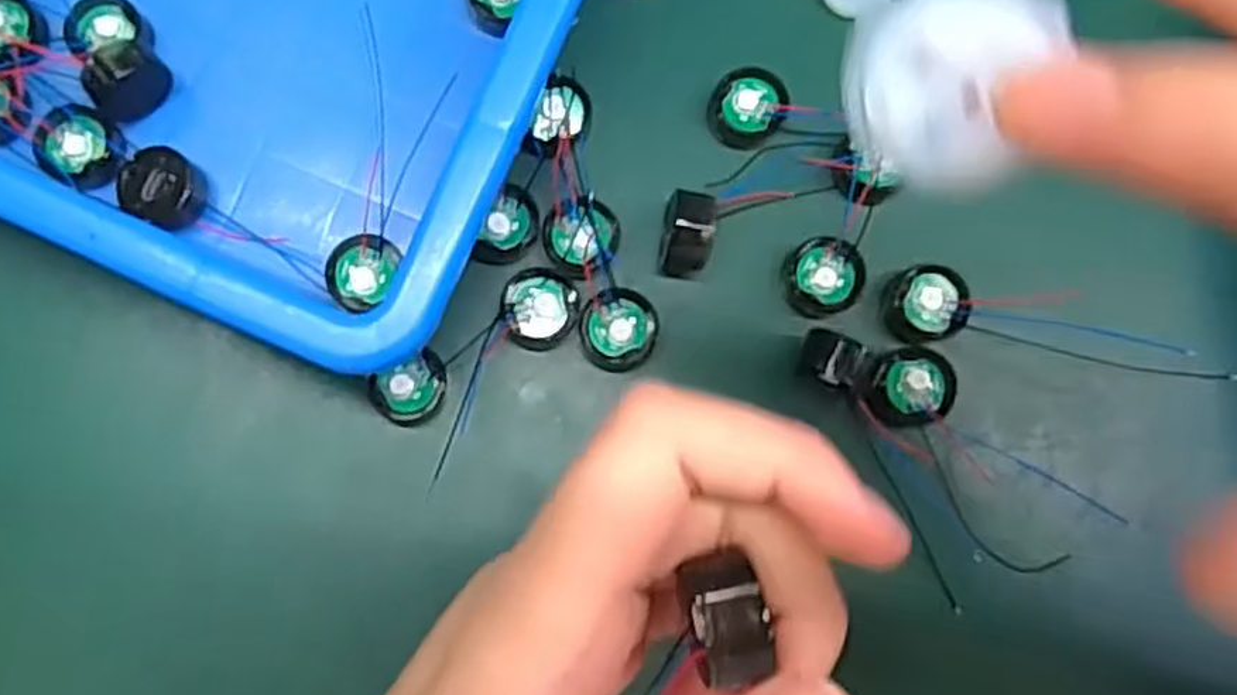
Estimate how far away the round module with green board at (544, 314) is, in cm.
26.9
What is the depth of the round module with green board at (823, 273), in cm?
27.2
